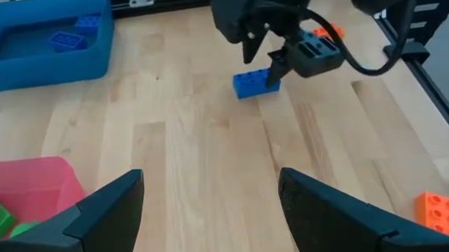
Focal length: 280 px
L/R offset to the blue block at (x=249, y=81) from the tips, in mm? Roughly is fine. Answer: 80 millimeters to the right, more or less.
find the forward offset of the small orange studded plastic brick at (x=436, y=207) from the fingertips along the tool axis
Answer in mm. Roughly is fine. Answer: 149 millimeters more.
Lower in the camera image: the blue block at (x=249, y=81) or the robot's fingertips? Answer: In the camera image, the robot's fingertips appear lower than the blue block at (x=249, y=81).
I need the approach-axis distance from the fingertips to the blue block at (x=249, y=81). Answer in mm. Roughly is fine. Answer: I'd say 308 millimeters.
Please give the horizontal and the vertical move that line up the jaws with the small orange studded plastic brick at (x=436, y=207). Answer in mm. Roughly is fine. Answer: Correction is 251 millimeters to the right and 112 millimeters down.
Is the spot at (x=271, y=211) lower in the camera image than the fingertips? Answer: Yes.
